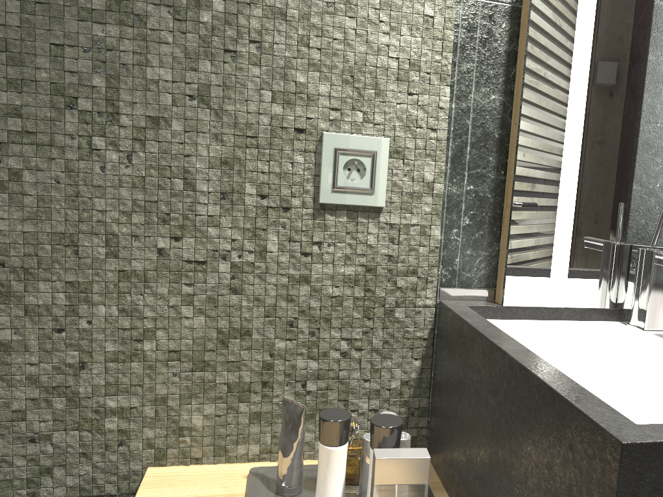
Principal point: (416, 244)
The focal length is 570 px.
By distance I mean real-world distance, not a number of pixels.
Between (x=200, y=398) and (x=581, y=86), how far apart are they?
0.93 m

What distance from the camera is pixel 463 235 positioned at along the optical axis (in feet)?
3.67

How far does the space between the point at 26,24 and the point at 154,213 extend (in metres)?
0.35

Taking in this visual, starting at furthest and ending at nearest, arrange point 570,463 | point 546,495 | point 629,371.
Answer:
1. point 629,371
2. point 546,495
3. point 570,463

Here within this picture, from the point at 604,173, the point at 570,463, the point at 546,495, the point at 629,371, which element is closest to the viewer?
the point at 570,463

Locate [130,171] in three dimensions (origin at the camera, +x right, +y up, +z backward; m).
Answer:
(-0.49, 0.12, -0.96)

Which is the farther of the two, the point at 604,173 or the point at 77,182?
the point at 604,173

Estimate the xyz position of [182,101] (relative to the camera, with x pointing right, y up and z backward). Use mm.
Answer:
(-400, 243, -967)

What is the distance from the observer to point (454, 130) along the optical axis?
1.09 m

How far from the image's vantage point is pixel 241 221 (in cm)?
101

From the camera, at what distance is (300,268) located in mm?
1050

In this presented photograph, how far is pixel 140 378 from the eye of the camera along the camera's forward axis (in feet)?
3.29

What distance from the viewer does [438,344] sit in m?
1.11

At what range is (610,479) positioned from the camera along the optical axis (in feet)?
1.78

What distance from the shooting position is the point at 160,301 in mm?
1000

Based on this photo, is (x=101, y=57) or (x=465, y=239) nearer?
(x=101, y=57)

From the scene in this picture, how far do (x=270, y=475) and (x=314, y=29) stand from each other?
2.63 feet

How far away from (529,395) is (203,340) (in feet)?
2.00

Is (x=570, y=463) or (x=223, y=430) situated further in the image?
(x=223, y=430)

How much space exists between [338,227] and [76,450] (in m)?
0.60

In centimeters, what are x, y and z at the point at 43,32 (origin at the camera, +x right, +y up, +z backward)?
(-60, 34, -91)

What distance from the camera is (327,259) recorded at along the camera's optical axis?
1058 millimetres

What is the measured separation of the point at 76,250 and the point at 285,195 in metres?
0.36
